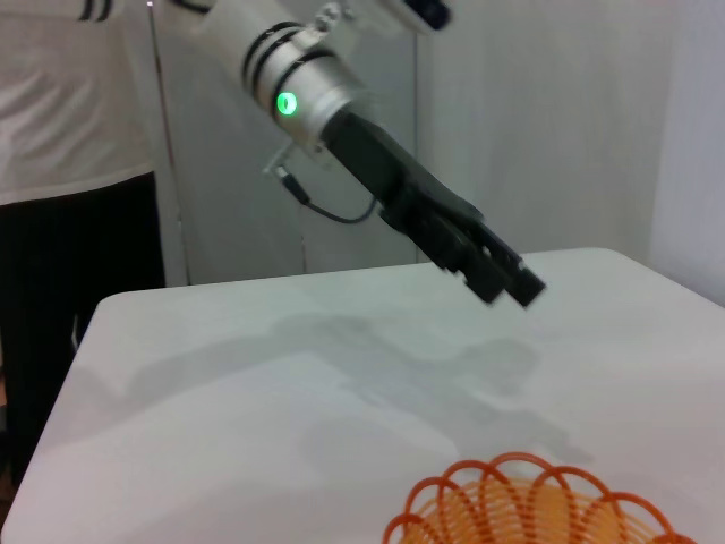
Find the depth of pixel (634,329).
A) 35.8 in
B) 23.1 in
B
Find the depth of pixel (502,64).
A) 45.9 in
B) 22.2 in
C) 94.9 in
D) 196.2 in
A
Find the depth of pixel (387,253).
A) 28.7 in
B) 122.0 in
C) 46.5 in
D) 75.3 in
D
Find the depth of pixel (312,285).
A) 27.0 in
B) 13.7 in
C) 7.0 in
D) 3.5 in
A
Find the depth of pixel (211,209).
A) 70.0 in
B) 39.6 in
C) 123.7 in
A
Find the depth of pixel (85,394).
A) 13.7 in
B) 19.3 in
B
